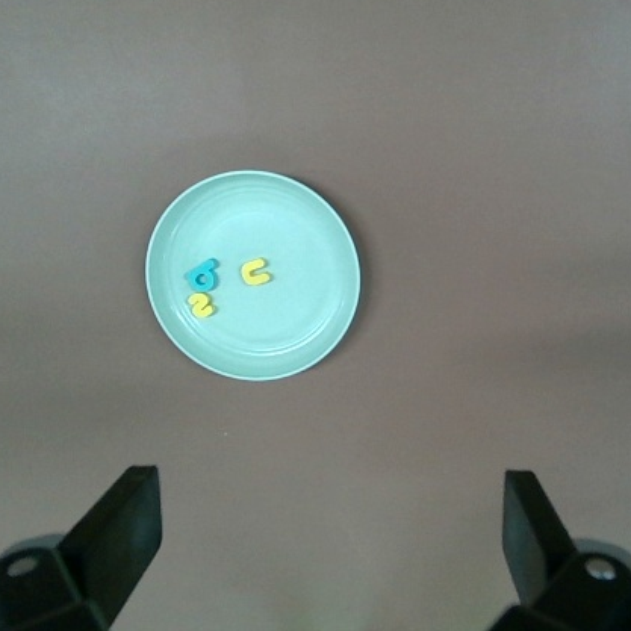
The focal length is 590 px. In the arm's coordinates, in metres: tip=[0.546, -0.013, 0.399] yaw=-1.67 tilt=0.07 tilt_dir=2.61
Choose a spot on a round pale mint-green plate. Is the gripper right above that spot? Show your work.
Round pale mint-green plate: at (273, 329)
Going straight down, the gripper lands at: (372, 259)
Gap right in the image: about -0.098 m
Gap up in the image: about -0.068 m
Image right, in the arm's axes = (cos(yaw), sin(yaw)) = (cos(-1.67), sin(-1.67)) = (-0.099, -0.995)
Image up, in the arm's axes = (-sin(yaw), cos(yaw)) = (0.995, -0.099)
Move = gap right * image right + gap up * image up = -0.098 * (-0.099, -0.995) + (-0.068) * (0.995, -0.099) = (-0.058, 0.104) m
Target = tip + move = (0.546, -0.013) + (-0.058, 0.104) = (0.488, 0.091) m
Distance to move = sqrt((-0.058)^2 + 0.104^2) = 0.119 m
Lined up (within 0.02 m)? 0.119 >= 0.02, so no
